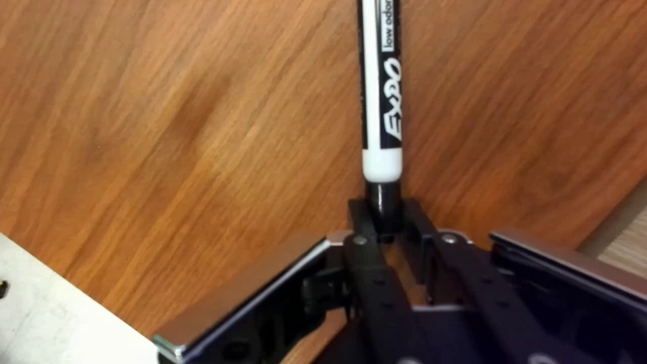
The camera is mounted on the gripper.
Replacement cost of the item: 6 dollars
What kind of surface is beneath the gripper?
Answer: A brown wood-grain surface
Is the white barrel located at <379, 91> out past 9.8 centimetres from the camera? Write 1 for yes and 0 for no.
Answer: 1
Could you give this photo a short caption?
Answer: Robot gripper holding an Expo marker
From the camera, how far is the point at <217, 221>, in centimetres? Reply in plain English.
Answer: The distance between the camera and the point at <217, 221> comes out to 18.3 centimetres.
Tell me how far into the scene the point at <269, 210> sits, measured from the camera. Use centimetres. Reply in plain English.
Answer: The scene depth at the point at <269, 210> is 17.8 centimetres.
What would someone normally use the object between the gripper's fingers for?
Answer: Writing on a whiteboard
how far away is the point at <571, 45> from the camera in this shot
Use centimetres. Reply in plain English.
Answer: The camera is separated from the point at <571, 45> by 14.9 centimetres.
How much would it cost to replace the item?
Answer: 6 dollars
